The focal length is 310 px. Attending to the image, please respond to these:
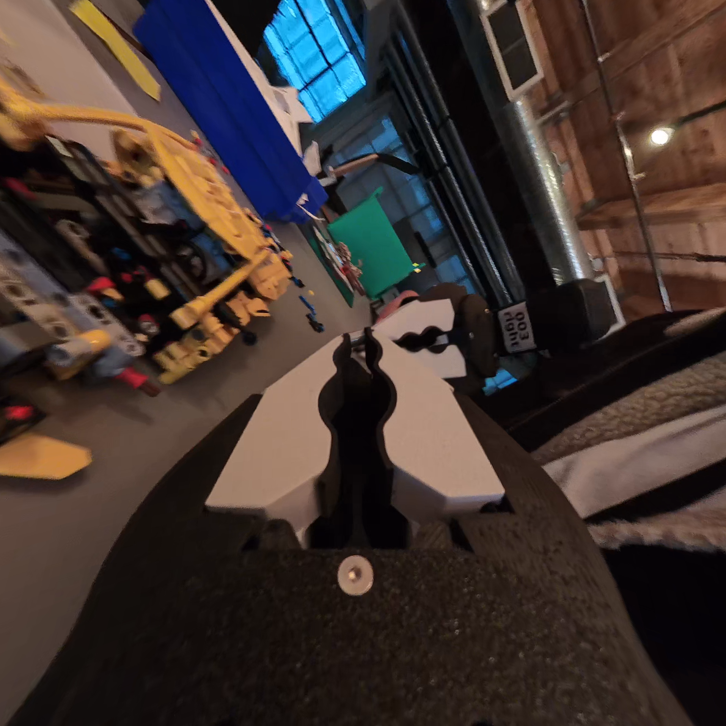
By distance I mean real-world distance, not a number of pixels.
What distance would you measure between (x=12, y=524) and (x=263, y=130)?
512 mm

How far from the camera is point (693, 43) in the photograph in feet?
6.94

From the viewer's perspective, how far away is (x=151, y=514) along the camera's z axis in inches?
2.44

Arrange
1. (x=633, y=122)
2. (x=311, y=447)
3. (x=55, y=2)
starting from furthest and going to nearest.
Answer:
1. (x=633, y=122)
2. (x=55, y=2)
3. (x=311, y=447)

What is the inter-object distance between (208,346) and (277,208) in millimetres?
405

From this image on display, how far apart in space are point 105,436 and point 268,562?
0.347 ft

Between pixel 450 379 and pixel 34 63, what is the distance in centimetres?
33.5

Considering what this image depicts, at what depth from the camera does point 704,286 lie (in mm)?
2977

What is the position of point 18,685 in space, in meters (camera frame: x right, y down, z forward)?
(-0.081, 0.076, 0.072)

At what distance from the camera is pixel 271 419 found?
85mm

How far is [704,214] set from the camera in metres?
2.28

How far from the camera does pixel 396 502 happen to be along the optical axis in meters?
0.07

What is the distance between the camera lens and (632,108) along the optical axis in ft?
8.90

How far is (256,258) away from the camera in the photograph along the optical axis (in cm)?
17.0

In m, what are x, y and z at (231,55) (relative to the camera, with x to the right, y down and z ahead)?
(-0.172, -0.401, 0.398)

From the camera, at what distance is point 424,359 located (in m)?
0.21

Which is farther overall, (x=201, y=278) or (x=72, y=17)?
(x=72, y=17)

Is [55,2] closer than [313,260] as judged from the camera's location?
Yes

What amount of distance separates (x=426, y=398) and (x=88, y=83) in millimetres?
354

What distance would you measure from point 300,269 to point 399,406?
0.51m

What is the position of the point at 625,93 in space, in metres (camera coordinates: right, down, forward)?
(2.301, -2.377, 2.699)

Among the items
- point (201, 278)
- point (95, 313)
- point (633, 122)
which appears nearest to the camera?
point (95, 313)

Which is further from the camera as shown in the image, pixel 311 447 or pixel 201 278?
pixel 201 278
